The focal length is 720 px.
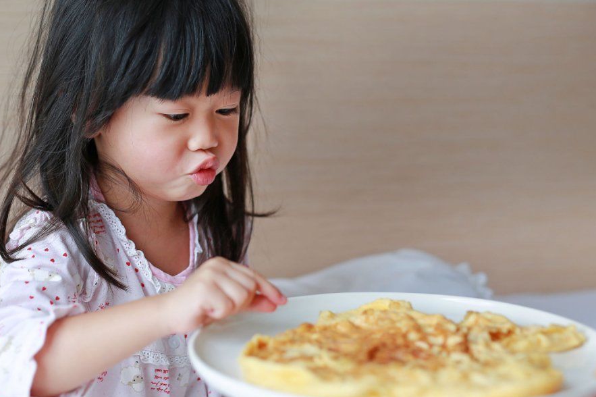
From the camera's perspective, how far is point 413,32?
1.78 m

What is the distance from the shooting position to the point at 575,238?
199cm

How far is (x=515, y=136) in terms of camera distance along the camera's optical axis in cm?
190

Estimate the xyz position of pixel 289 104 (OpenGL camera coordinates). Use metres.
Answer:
(-0.02, 0.22, -1.69)

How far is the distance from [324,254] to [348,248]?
7 cm

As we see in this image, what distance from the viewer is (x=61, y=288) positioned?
88 cm

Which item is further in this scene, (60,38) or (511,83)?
(511,83)

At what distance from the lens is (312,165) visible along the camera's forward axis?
174 centimetres

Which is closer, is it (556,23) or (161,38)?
(161,38)

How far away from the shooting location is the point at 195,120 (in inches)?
36.4

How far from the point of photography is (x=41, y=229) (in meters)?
0.94

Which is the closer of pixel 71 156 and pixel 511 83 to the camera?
pixel 71 156

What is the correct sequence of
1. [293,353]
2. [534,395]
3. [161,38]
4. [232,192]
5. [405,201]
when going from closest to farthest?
1. [534,395]
2. [293,353]
3. [161,38]
4. [232,192]
5. [405,201]

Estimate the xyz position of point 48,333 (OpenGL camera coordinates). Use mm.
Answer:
(-258, -140, -746)

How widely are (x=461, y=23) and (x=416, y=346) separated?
1294 millimetres

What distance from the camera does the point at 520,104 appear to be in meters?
1.89

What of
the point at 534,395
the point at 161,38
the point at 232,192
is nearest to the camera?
the point at 534,395

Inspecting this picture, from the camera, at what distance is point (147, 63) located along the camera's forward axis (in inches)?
35.9

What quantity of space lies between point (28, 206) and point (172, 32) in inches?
13.3

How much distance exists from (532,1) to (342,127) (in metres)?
0.62

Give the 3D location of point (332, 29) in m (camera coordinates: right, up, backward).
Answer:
(0.08, 0.40, -1.70)

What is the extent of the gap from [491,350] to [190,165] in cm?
45

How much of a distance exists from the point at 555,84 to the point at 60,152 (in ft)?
4.50
